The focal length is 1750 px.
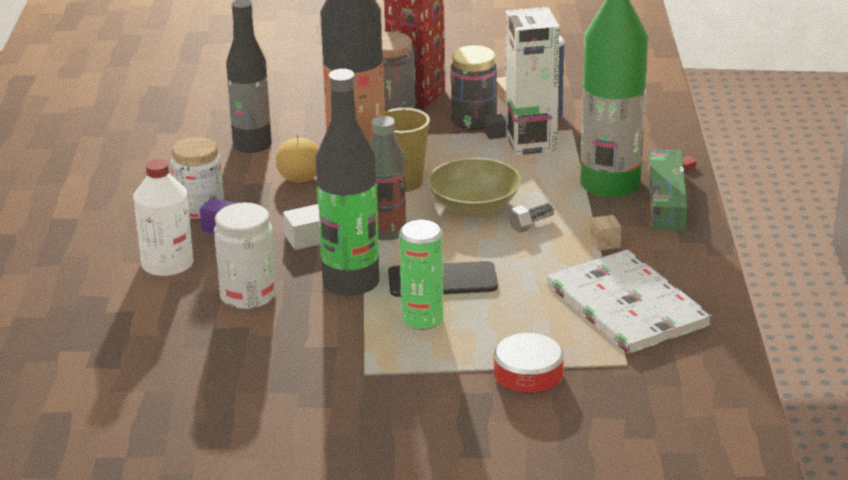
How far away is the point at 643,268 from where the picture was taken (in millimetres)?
2309

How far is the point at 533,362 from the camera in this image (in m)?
2.092

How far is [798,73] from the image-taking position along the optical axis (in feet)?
15.890

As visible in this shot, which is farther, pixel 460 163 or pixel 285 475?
pixel 460 163

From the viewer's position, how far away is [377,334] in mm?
2212

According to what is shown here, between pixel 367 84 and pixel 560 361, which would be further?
pixel 367 84

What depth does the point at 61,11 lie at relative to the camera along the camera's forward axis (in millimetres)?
3124

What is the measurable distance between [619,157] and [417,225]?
1.377ft

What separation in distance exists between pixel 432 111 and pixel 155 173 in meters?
0.601

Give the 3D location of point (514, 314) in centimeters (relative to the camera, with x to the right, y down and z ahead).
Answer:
(11.6, 9.6, 224.6)

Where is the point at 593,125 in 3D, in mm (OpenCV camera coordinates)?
(238, -161, 2460)

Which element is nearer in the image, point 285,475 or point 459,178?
point 285,475

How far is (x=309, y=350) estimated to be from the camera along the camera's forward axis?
218.9 centimetres

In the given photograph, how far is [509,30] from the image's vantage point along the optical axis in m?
2.562

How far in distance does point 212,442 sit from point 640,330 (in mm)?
551

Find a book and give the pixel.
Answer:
(628, 301)

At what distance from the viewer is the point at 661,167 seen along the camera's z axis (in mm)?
2505

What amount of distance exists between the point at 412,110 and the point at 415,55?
0.724 feet
